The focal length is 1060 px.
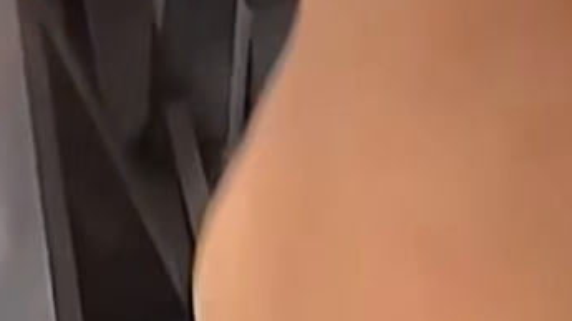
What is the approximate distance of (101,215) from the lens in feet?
2.872

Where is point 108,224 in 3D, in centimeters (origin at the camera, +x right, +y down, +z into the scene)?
(-14.8, 5.3, 88.3)

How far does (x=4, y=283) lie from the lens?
469 mm

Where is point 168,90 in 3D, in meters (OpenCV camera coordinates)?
(-0.127, -0.076, 1.143)

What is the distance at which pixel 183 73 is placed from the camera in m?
1.123

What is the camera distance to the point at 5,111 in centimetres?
51.9

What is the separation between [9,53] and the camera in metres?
0.534

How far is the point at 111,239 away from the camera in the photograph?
888mm

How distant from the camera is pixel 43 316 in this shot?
46.1 cm

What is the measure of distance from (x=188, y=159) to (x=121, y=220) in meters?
0.335

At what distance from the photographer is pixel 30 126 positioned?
0.517 meters

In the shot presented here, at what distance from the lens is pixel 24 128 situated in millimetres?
516

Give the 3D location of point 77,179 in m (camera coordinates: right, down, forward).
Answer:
(-0.166, 0.015, 0.846)
